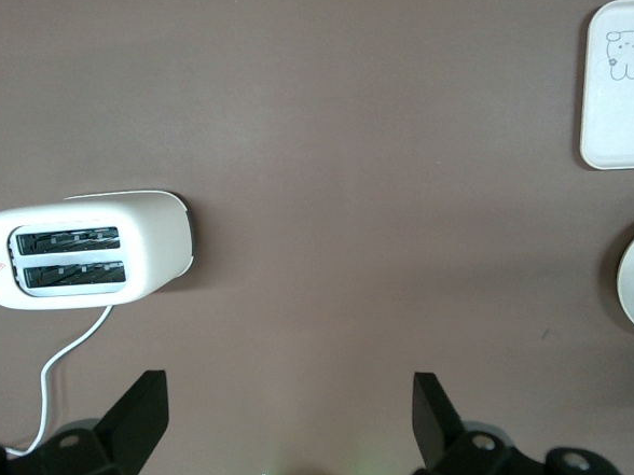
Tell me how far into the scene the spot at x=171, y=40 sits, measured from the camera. 599mm
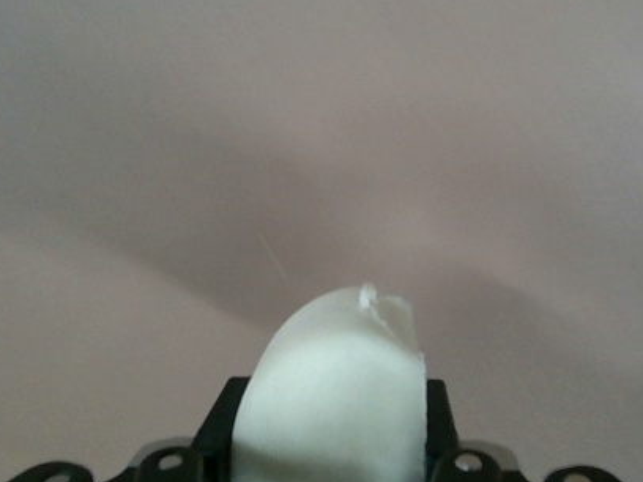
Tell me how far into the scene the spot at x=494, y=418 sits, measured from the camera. 238mm
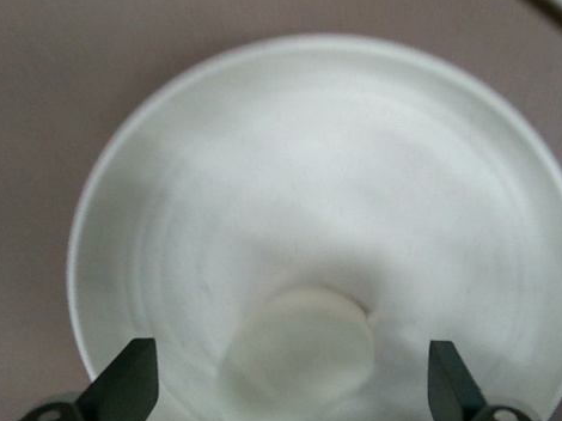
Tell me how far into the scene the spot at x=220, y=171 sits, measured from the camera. 187mm
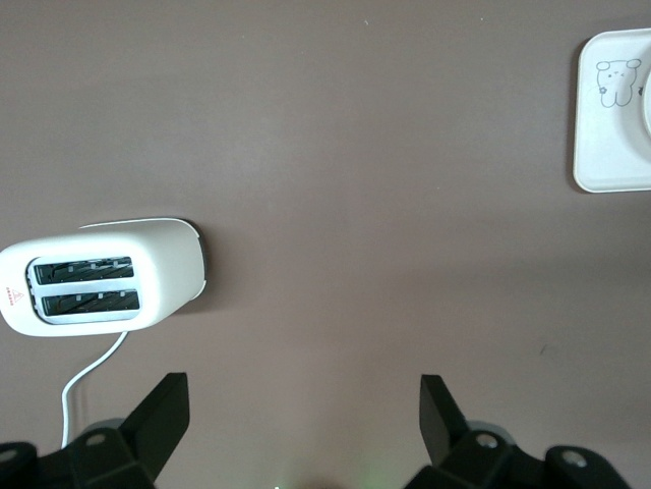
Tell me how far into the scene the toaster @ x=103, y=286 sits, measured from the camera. 502mm
